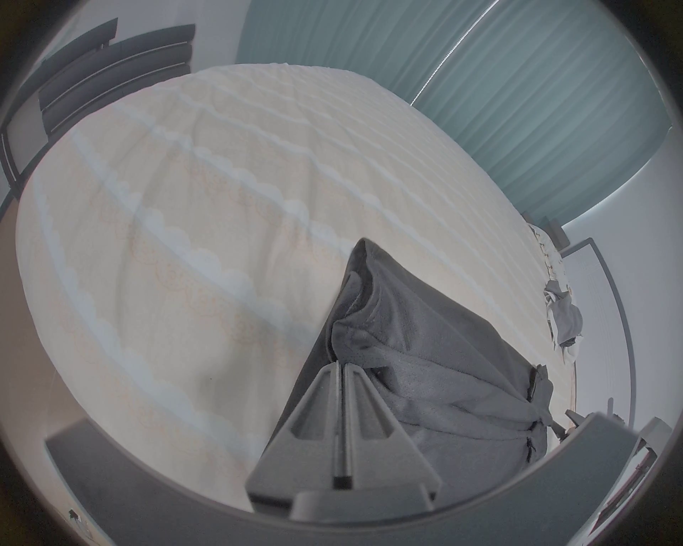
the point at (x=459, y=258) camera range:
9 inches
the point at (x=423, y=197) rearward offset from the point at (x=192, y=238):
6 inches
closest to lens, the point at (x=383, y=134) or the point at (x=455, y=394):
The point at (x=455, y=394)
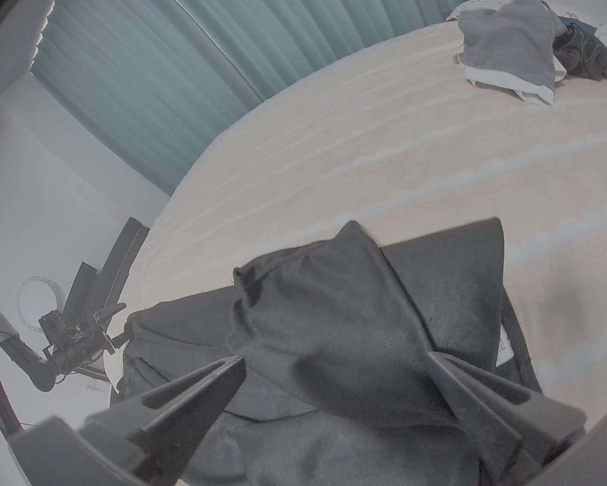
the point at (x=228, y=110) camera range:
55 inches
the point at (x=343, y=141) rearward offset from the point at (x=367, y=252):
5 inches
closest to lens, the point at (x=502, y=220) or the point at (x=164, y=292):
The point at (x=502, y=220)
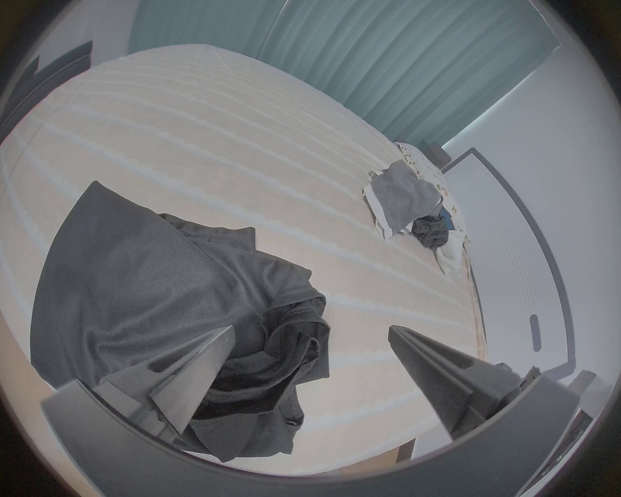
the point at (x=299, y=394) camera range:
6 inches
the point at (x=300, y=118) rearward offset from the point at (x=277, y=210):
7 inches
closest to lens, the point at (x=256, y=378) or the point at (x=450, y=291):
The point at (x=256, y=378)
